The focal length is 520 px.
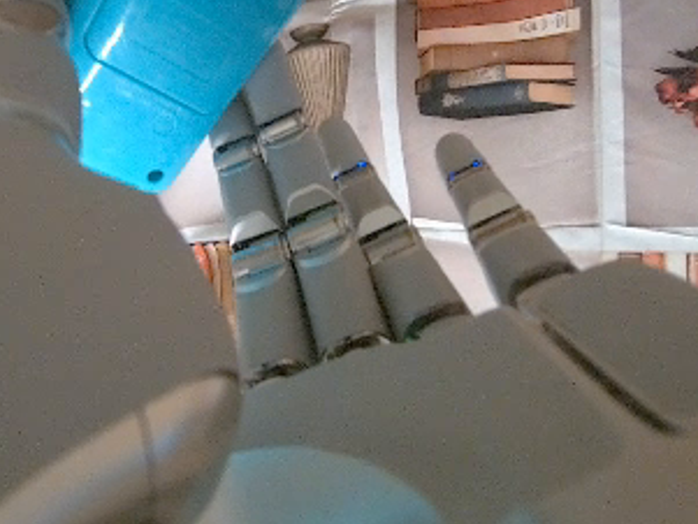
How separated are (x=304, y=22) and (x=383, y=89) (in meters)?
0.100

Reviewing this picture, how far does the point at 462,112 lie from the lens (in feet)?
1.463

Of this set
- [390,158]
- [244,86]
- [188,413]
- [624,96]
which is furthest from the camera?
[390,158]

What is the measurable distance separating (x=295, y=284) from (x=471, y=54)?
0.381m

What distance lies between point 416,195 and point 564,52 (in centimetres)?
15.5

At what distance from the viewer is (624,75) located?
41.3cm

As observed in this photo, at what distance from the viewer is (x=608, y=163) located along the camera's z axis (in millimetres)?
424

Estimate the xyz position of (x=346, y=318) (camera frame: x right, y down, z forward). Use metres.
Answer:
(-0.001, 0.011, 0.110)

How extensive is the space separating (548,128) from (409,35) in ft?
0.447

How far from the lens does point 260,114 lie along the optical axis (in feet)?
0.439

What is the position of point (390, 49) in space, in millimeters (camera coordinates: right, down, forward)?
(35, -175, 457)

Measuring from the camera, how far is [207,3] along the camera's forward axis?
106 mm

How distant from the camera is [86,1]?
100 millimetres

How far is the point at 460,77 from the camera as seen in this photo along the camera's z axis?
44.5 centimetres

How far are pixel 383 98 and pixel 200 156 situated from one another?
0.218m

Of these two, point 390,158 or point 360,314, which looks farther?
point 390,158

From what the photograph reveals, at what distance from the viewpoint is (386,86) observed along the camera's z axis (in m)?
0.465

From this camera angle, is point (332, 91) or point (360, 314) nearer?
point (360, 314)

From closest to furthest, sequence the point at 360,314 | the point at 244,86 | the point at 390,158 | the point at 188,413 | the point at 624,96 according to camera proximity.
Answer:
the point at 188,413 → the point at 360,314 → the point at 244,86 → the point at 624,96 → the point at 390,158

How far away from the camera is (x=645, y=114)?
1.351ft

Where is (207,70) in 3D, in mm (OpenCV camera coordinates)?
(-34, -42, 116)

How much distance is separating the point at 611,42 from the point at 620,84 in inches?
1.18
